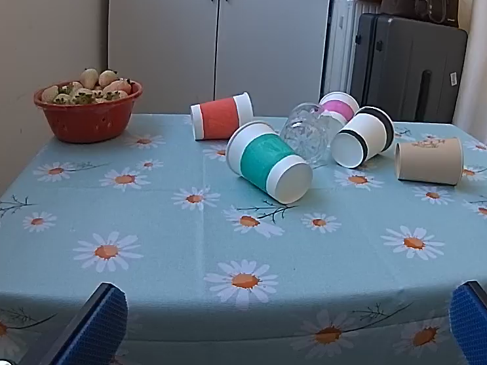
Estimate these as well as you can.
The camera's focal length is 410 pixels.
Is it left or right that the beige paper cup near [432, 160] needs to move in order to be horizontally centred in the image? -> left
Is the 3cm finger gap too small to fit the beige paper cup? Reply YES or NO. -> YES
